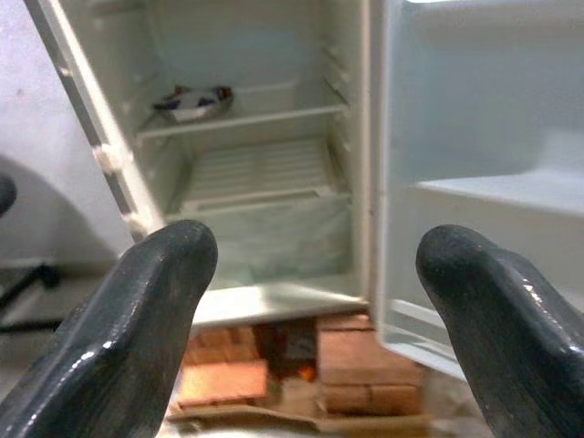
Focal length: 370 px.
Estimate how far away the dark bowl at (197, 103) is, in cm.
67.4
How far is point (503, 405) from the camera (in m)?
0.070
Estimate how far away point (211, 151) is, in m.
0.899
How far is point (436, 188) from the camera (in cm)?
45.5
